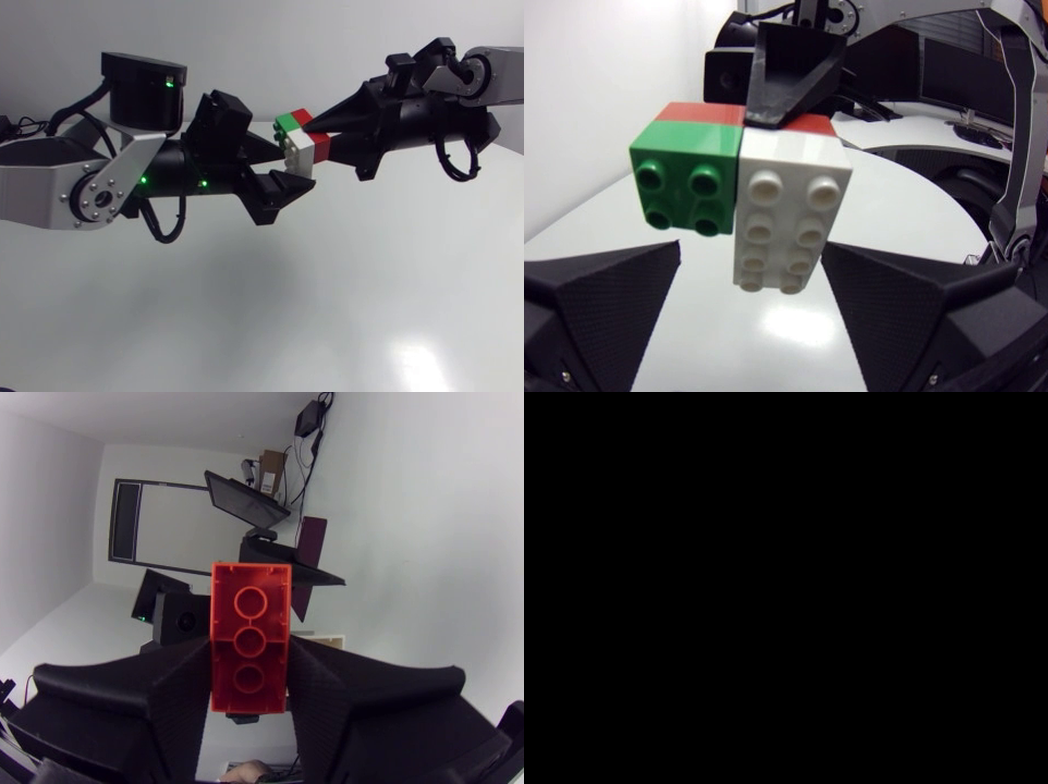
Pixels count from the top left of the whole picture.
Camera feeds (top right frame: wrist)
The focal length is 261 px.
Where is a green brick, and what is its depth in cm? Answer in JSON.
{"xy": [686, 181], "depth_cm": 7.1}
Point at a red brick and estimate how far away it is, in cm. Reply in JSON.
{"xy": [700, 113], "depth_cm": 8.7}
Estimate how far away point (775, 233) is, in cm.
7.8
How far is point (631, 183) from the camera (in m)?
0.680
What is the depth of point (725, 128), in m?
0.079
